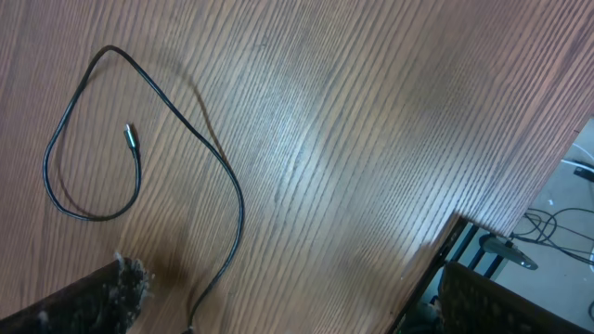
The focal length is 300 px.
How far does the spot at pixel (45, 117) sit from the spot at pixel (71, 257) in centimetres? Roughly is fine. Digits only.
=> 19
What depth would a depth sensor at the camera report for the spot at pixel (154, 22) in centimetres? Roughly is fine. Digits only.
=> 35
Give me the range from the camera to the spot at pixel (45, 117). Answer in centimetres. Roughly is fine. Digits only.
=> 38
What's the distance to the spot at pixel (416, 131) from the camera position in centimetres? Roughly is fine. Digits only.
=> 33
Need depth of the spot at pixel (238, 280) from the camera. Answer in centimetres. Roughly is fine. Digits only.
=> 39
